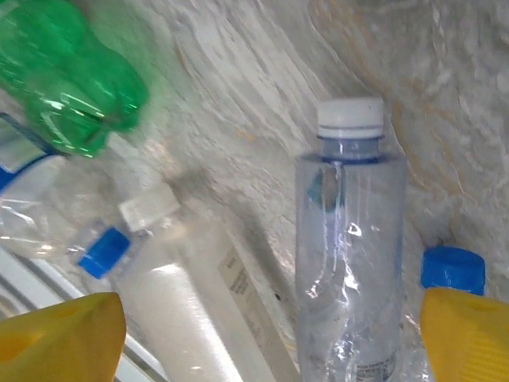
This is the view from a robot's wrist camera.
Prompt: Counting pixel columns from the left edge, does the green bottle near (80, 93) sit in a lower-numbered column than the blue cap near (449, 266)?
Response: Yes

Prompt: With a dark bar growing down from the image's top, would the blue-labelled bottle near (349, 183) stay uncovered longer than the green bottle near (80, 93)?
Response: Yes

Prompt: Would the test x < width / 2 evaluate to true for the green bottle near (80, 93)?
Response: Yes

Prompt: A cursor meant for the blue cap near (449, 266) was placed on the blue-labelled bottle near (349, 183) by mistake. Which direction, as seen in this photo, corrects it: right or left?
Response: Right

